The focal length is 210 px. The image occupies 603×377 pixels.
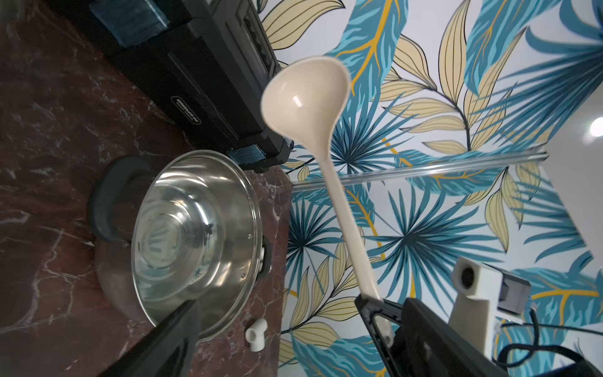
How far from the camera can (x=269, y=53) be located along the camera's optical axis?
436mm

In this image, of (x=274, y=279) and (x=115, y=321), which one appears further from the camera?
(x=274, y=279)

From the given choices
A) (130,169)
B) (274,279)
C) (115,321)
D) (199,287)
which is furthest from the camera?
(274,279)

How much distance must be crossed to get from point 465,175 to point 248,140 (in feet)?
2.78

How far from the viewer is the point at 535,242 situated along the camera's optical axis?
0.66m

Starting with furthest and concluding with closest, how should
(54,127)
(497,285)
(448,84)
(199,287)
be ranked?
(448,84), (199,287), (54,127), (497,285)

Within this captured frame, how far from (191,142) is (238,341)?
463 millimetres

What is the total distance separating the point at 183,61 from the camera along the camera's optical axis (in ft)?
0.98

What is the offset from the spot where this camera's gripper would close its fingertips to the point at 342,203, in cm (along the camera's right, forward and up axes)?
(4.2, 12.1, 3.5)

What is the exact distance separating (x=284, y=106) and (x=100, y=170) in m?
0.28

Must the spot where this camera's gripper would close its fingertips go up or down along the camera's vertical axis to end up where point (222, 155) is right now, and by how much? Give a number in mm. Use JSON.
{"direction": "up", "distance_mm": 101}

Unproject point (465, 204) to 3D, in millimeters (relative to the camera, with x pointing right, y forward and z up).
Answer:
(607, 776, -57)

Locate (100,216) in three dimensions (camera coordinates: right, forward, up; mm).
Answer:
(-178, 187, -24)

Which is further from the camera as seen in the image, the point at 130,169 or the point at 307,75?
the point at 130,169

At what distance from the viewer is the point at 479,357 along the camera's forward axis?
63 mm

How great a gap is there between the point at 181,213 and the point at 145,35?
0.885 feet

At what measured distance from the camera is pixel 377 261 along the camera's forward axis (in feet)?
2.59

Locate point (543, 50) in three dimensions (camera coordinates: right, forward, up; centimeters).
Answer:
(56.8, 49.3, 30.1)

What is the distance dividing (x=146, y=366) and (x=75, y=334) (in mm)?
316

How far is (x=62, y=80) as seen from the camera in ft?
0.87

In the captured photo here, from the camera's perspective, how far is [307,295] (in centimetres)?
82.6

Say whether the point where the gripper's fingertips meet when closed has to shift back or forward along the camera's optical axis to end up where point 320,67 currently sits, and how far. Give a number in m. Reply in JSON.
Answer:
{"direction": "forward", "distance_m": 0.096}

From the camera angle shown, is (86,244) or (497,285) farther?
(86,244)

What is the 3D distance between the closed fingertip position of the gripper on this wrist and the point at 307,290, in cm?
81.0

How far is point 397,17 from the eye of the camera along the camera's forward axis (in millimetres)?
444

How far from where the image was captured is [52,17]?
263 millimetres

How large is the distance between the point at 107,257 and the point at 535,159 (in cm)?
119.8
